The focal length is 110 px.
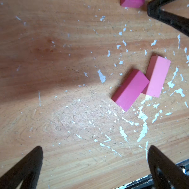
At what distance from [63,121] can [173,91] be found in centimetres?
21.0

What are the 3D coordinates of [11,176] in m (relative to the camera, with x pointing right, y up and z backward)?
(-0.050, -0.045, -0.064)

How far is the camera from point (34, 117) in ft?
0.493

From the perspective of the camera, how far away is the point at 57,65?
14.1 cm

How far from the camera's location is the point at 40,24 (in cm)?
12.5

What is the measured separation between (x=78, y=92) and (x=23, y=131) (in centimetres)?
9.4

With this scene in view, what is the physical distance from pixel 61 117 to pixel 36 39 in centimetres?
10.3

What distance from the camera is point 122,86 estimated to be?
6.66 inches

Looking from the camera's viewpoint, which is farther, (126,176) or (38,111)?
(126,176)

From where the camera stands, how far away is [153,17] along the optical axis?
0.469ft

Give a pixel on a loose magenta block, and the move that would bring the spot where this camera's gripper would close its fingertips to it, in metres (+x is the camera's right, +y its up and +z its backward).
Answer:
[130,90], offset (0.055, 0.054, -0.067)

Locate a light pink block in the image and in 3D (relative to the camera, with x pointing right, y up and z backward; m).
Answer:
[156,77], at (0.100, 0.027, -0.169)

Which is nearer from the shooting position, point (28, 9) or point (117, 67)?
point (28, 9)

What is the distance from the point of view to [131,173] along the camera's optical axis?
23.2 cm

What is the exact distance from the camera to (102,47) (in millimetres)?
149

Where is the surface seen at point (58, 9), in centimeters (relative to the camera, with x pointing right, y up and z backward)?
(-4.3, 9.6, -12.5)

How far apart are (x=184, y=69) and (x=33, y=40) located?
0.256 m

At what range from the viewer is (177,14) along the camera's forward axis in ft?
0.547

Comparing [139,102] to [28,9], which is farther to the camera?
[139,102]
